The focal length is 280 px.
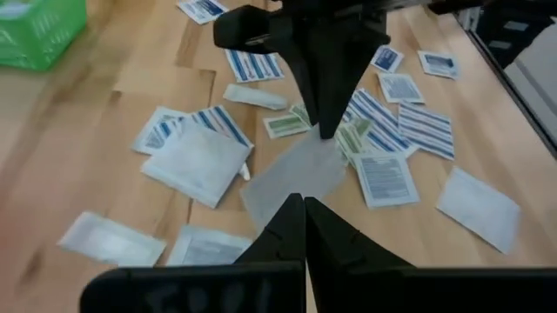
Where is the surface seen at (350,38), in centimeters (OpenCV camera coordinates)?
(4.3, -7.4, 17.4)

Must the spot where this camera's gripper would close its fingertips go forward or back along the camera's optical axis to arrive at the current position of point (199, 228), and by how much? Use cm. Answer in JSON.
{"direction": "forward", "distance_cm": 8.3}

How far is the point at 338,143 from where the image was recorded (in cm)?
25.4

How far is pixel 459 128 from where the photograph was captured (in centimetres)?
29.9

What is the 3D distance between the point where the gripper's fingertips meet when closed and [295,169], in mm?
104

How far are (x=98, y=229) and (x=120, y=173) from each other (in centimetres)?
4.4

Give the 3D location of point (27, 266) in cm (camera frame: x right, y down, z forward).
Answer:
(-14.8, 6.3, 16.3)

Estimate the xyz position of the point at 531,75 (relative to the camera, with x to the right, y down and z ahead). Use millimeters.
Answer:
(1274, -424, 1419)

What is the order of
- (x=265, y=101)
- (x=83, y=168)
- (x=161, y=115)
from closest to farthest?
(x=83, y=168) < (x=161, y=115) < (x=265, y=101)

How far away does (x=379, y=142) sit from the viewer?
26.4cm

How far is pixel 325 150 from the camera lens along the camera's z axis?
0.700 ft

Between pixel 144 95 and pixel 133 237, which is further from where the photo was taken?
pixel 144 95

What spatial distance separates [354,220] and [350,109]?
0.12 m

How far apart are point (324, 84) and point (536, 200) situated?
0.23m

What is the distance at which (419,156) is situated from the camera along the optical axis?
10.45 inches

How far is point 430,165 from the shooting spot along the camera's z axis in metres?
0.26

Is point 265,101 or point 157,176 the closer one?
point 157,176

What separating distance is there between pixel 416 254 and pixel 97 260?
216 millimetres

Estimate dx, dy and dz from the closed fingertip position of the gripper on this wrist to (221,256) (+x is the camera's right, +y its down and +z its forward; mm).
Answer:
(-49, 45, 74)

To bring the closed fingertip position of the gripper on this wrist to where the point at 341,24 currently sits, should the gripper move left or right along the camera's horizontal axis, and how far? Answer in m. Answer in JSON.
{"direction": "right", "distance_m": 0.027}

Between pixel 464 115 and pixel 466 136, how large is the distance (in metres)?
0.03

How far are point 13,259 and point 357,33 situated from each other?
244 mm

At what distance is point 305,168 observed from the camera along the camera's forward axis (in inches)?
8.37

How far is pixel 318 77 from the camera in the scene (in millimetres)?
196

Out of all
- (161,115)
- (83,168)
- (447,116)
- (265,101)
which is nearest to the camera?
(83,168)

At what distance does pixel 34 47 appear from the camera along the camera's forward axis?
229 mm
